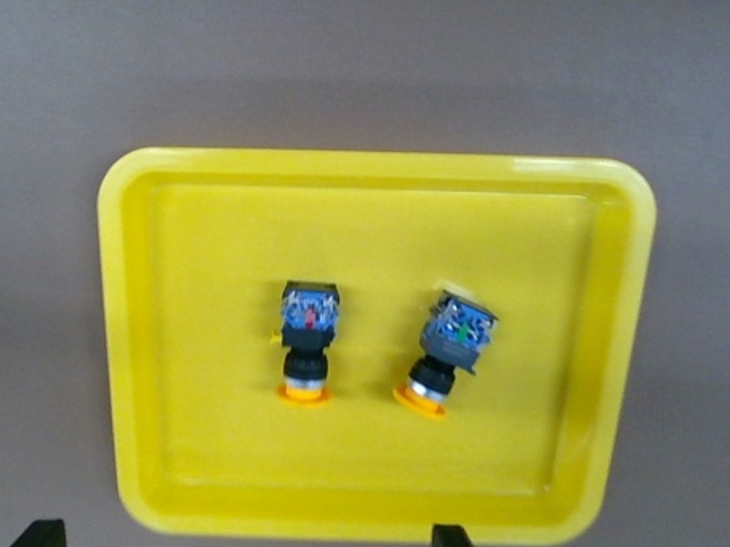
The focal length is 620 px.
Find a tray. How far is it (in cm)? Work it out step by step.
Pixel: (149, 407)
Endpoints: (107, 339), (630, 353)
Size in pixels = √((630 − 107)² + (353 − 339)²) = 523 px
Physical size ≈ 33.6 cm
Distance from the camera = focal length × physical size ÷ size in pixels = 620 × 33.6 ÷ 523 = 39.8 cm
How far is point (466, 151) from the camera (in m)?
0.386
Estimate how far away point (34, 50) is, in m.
0.374
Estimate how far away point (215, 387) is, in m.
0.436
